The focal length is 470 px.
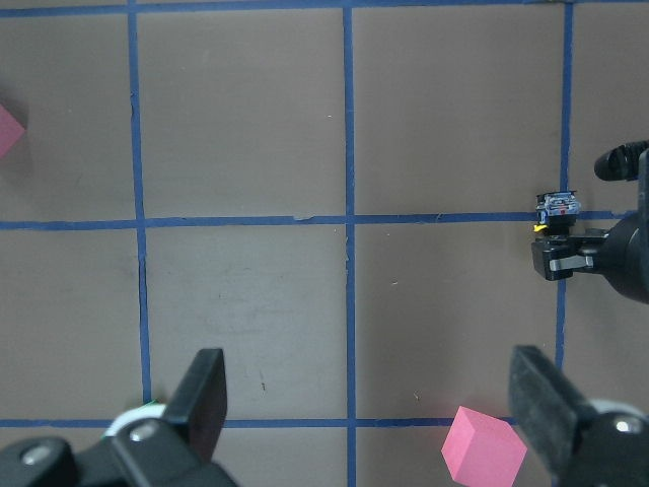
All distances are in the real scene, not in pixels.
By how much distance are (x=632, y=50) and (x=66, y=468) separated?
0.621 m

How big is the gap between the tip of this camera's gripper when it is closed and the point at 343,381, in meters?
0.407

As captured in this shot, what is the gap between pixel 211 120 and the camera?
1.728 ft

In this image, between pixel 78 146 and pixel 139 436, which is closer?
pixel 139 436

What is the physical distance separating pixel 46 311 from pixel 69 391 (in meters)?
0.097

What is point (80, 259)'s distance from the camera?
54.0cm

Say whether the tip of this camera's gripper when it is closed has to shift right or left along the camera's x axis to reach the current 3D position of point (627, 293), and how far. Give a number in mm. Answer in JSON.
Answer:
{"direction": "right", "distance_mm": 213}

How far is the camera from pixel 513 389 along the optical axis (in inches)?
5.59

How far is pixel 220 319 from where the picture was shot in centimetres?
54.4

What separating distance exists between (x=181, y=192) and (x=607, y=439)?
1.648 ft

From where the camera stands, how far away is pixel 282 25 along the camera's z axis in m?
0.518

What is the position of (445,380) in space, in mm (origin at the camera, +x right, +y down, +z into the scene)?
(130, 160, 545)

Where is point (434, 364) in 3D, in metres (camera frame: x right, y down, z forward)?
(0.117, 0.141, 0.544)

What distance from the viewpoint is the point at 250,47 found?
52.0cm

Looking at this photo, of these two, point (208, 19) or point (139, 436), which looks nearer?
point (139, 436)

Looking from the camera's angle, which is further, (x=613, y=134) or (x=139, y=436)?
(x=613, y=134)

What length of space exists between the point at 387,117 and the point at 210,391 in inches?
17.50

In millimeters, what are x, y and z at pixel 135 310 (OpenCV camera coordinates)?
(-227, 79, 544)

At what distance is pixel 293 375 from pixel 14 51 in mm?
479

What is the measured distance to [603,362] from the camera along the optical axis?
1.774 feet

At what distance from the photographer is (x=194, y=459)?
8.5 centimetres

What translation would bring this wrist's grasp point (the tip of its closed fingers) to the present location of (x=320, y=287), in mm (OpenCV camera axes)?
(-25, 13, 380)

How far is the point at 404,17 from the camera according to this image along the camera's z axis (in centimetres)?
51.5

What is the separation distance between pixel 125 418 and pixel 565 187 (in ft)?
1.865

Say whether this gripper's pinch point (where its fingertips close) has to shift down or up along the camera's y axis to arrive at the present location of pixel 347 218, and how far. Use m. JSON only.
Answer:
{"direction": "up", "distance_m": 0.065}
